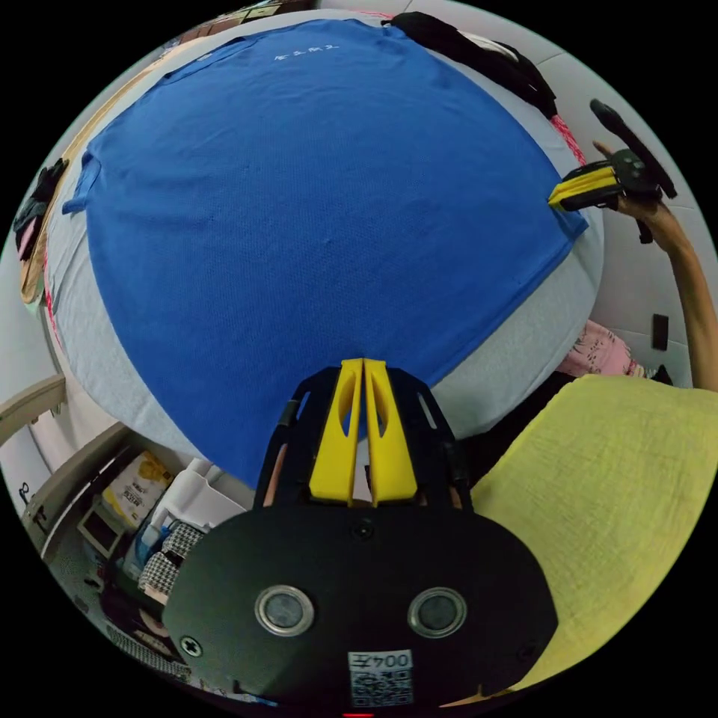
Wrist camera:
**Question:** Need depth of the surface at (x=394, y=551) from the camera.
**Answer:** 40 millimeters.

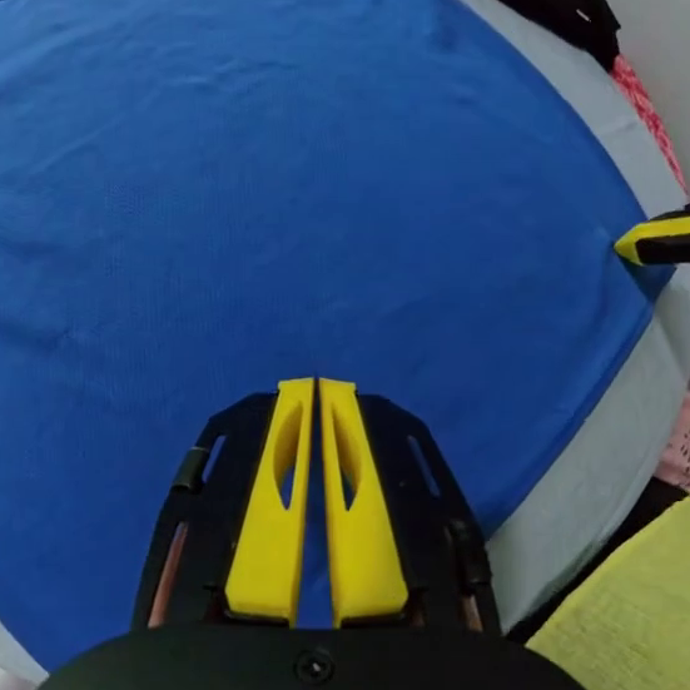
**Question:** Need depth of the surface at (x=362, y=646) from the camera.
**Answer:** 43 millimeters.

